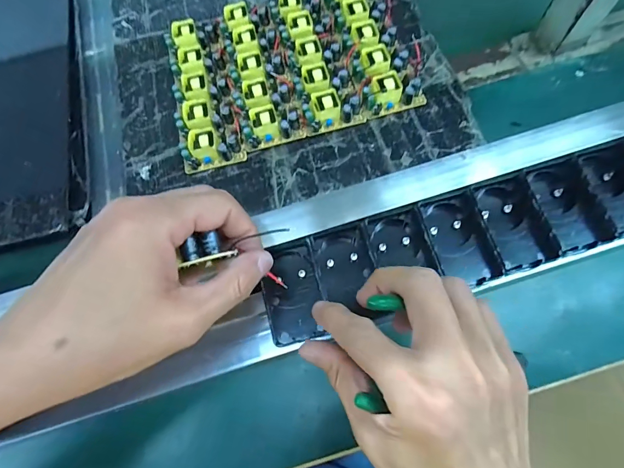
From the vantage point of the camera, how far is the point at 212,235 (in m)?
0.211

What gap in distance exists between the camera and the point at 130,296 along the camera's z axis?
16.4 centimetres

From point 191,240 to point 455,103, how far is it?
0.998ft

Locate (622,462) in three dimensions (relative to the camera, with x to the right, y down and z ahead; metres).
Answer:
(0.293, 0.216, 0.340)

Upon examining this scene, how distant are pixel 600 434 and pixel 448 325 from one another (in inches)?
12.33

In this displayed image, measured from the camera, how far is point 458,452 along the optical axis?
15.8 centimetres

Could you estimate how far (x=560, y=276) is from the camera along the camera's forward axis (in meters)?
0.320

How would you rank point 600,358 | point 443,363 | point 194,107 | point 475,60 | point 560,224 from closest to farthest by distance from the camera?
point 443,363 → point 560,224 → point 600,358 → point 194,107 → point 475,60

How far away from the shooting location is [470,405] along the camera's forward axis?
16.2 centimetres

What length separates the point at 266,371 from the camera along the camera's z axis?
33.5cm

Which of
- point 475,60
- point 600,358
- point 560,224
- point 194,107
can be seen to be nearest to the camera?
point 560,224

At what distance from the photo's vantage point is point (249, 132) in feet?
1.177

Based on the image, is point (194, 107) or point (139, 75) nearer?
point (194, 107)

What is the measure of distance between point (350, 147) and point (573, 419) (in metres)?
0.353

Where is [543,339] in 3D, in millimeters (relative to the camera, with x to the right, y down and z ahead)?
(202, 92, 314)

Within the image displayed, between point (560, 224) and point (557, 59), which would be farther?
point (557, 59)

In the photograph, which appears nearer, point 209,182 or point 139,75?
point 209,182

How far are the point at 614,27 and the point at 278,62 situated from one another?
14.99 inches

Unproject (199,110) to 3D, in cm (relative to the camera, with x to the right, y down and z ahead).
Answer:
(-11.5, -12.6, 36.8)

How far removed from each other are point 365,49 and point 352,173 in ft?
0.450

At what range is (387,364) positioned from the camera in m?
0.177

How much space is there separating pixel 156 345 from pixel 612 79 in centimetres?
51.3

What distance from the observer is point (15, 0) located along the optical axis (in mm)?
510
